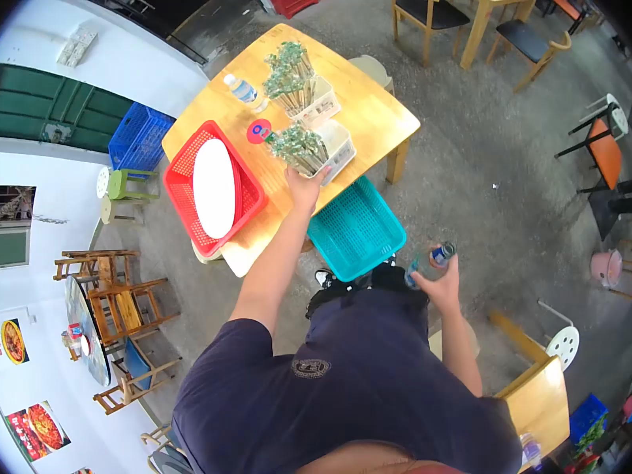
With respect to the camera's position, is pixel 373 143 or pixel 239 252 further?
pixel 239 252

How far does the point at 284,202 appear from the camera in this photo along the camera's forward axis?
0.748 meters

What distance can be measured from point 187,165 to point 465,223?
1503mm

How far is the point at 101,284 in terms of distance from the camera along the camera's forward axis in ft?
5.321

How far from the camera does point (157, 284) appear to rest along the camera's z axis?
1.895 m

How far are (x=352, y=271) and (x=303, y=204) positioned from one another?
0.437m

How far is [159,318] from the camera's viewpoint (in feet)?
6.081

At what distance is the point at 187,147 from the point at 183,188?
0.148 metres

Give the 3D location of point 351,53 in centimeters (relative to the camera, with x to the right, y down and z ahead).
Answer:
(25.9, -134.1, 139.9)

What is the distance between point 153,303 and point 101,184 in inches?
49.34

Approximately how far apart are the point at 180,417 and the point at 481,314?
163.1 cm

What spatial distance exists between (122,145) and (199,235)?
185.5cm

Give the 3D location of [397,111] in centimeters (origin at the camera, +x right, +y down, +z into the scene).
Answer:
(25.2, -38.9, 65.5)

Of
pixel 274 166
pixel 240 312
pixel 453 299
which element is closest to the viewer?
pixel 240 312

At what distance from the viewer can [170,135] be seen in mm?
896

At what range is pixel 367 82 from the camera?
66.2cm

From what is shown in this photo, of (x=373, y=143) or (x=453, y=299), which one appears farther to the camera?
(x=373, y=143)

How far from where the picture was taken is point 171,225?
72.39 inches

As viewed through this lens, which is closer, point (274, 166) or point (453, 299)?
point (453, 299)

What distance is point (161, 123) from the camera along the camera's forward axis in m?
1.602

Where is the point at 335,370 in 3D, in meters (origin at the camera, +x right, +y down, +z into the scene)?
(0.024, 0.160, 0.262)

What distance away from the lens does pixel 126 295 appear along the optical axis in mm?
1501

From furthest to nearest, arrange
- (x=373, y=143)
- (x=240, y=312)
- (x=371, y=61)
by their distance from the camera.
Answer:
(x=371, y=61), (x=373, y=143), (x=240, y=312)
